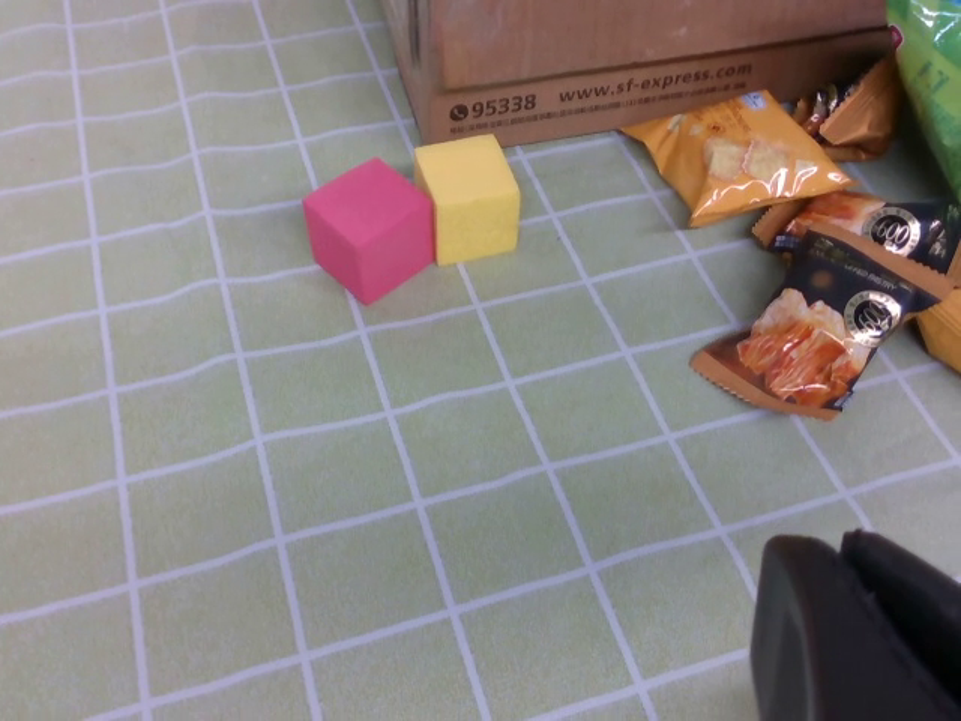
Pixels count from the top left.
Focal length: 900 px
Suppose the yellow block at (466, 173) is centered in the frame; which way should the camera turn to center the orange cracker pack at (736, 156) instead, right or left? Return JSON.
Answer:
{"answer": "right"}
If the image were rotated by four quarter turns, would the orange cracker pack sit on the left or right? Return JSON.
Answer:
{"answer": "right"}
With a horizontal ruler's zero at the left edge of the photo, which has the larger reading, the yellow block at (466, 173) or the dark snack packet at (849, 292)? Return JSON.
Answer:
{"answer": "the dark snack packet"}
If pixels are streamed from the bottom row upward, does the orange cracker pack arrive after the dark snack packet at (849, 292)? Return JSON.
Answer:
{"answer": "yes"}
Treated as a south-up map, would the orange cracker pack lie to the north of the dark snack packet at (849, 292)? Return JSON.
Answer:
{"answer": "no"}
